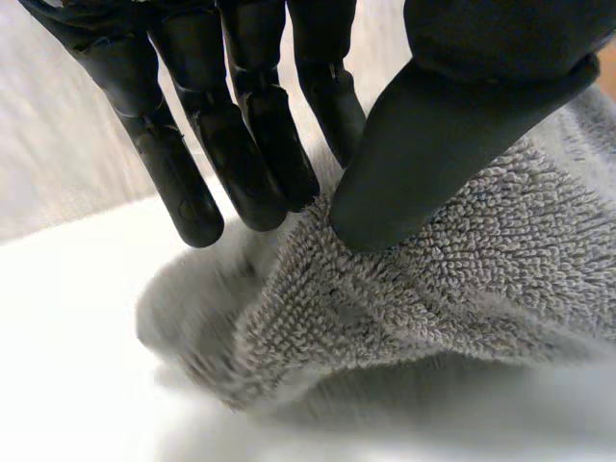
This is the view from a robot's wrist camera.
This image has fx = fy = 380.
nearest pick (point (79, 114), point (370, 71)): Point (79, 114).
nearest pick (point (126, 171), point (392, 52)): Point (126, 171).
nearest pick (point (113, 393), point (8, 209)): Point (113, 393).
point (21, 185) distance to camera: 22 inches.
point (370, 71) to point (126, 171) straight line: 22 inches.
